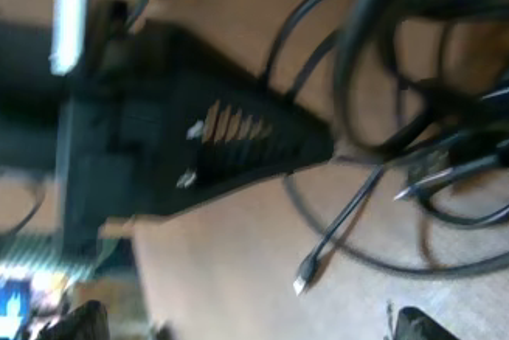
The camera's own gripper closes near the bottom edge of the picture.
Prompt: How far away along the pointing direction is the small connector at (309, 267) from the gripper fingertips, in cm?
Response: About 15.5 centimetres, forward only.

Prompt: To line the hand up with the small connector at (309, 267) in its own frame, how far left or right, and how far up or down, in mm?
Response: The gripper should go 30 millimetres right and 108 millimetres down.

